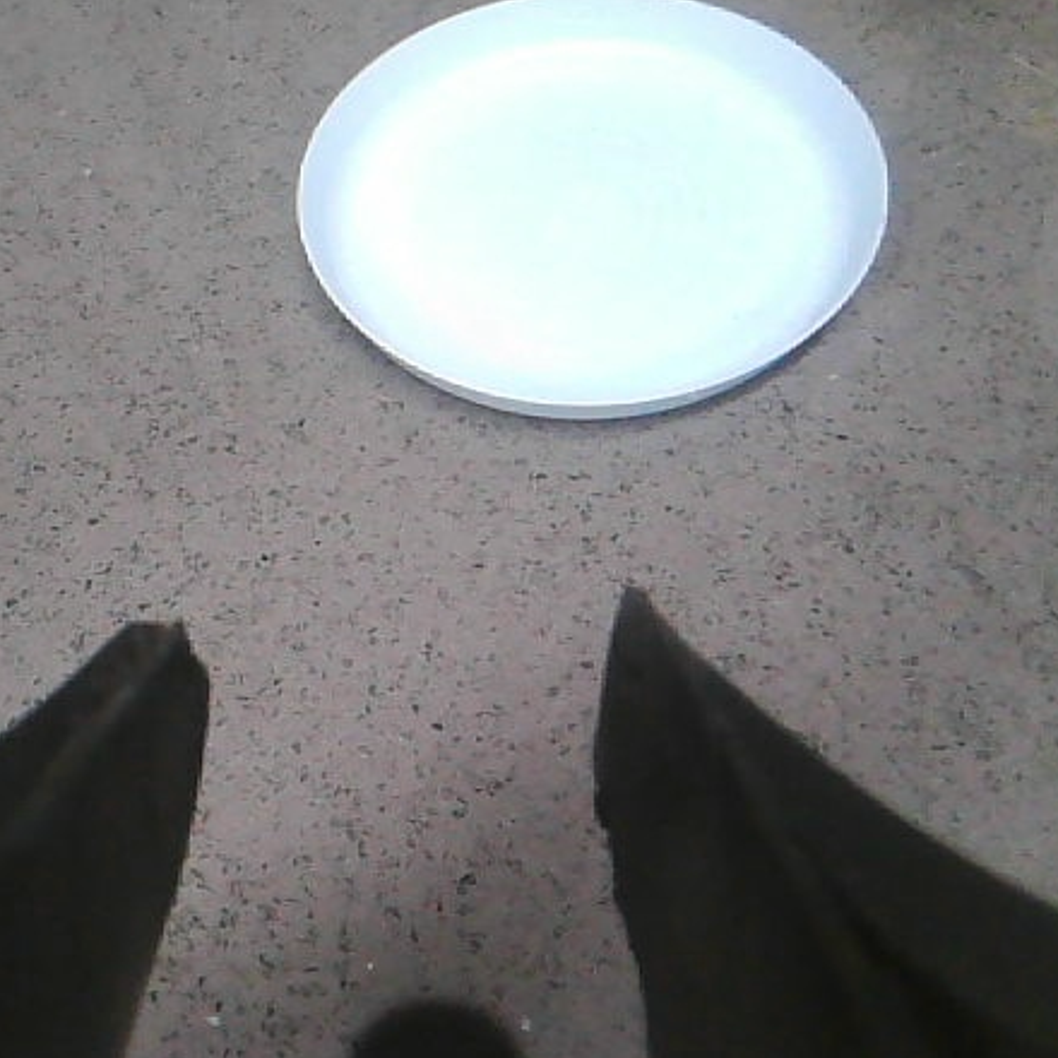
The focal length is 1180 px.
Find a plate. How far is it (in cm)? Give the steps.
Location: (583, 203)
Opposite edges: (299, 204), (886, 204)
Apparent size = 886 - 299 = 587 px
Actual size ≈ 18.2 cm
Distance = focal length · actual size / apparent size = 1180 · 18.2 / 587 = 36.6 cm
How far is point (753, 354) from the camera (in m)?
0.346
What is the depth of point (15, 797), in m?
0.083
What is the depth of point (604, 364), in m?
0.353
